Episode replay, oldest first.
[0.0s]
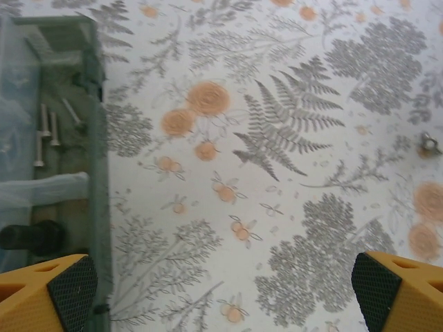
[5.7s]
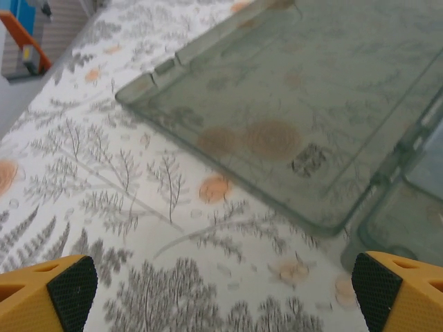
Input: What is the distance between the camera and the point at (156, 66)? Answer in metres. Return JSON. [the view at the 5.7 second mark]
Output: {"answer_m": 0.27}
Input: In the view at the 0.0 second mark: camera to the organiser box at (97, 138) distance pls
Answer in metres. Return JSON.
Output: {"answer_m": 0.20}
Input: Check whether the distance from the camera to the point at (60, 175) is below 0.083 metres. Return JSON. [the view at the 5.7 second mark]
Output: {"answer": false}
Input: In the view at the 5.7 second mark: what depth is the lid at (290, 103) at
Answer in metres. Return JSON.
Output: {"answer_m": 0.22}
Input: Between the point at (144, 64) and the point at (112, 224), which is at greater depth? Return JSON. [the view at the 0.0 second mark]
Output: {"answer": "point at (144, 64)"}
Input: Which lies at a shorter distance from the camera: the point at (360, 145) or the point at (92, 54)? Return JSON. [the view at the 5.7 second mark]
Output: {"answer": "point at (360, 145)"}
